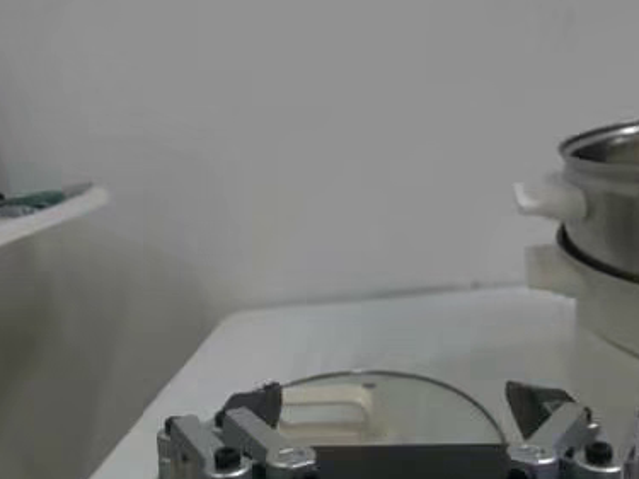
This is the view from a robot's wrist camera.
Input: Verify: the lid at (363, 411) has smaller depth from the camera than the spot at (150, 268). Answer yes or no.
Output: Yes.
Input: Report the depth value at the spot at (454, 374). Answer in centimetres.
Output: Maybe 55.0 centimetres.
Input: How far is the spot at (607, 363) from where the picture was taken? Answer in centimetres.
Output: The depth is 37.9 centimetres.
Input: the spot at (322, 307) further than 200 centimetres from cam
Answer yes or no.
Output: No.
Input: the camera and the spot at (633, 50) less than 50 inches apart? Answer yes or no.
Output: Yes.
